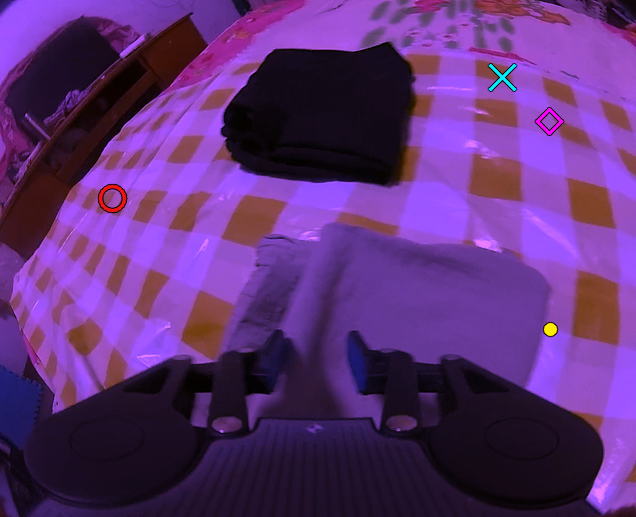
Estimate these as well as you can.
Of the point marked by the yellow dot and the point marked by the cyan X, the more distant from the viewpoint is the point marked by the cyan X.
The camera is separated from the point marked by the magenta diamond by 24.3 cm.
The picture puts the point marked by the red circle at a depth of 47.5 cm.
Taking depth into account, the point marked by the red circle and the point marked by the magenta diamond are 72.7 cm apart.
